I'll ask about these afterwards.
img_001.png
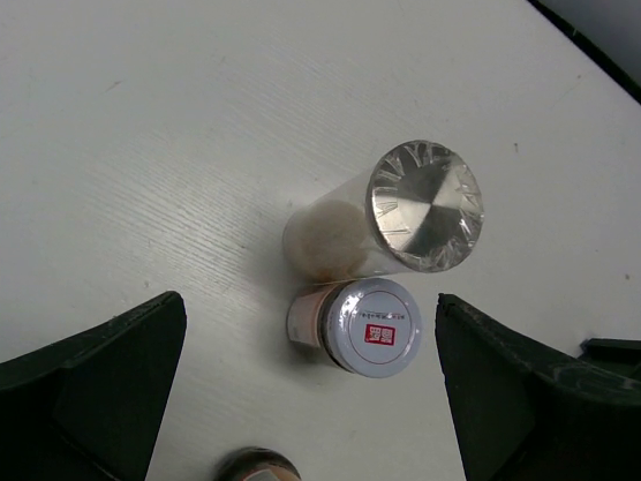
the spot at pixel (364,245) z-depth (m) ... 0.239
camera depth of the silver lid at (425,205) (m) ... 0.230
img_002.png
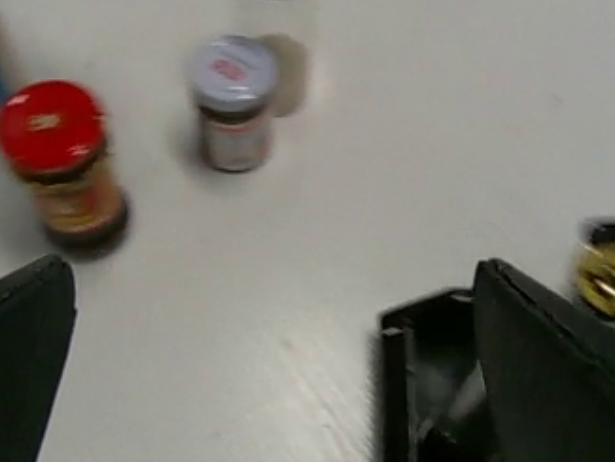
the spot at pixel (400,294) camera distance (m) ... 0.547
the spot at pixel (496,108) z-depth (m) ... 0.626
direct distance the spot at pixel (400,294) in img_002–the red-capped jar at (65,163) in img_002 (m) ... 0.253
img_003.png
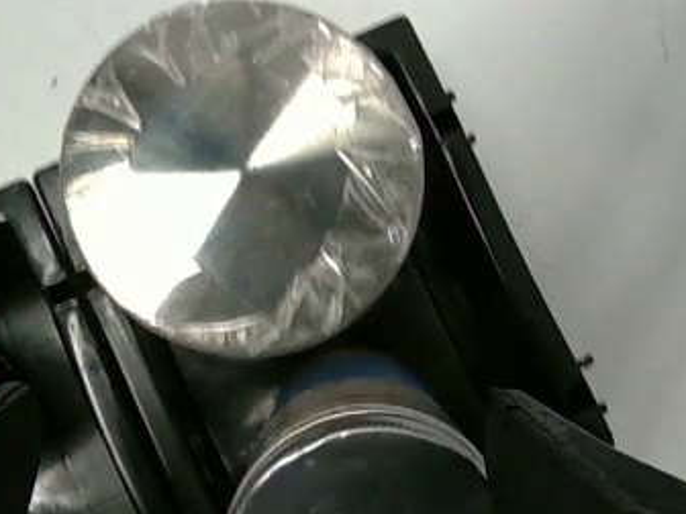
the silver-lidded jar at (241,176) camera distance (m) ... 0.150
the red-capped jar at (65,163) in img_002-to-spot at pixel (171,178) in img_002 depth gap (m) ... 0.145
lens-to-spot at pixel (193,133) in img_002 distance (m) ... 0.602
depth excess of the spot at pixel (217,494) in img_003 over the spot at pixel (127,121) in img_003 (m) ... 0.071
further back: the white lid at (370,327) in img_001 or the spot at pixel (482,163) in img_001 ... spot at pixel (482,163) in img_001
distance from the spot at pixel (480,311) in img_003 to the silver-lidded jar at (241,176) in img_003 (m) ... 0.139
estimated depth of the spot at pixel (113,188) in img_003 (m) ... 0.147
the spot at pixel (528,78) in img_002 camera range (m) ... 0.642
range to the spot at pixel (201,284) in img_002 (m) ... 0.543
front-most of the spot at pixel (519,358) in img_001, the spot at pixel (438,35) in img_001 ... spot at pixel (519,358) in img_001
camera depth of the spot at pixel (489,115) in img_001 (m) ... 0.461
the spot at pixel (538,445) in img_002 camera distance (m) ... 0.111
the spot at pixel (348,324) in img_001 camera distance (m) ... 0.268
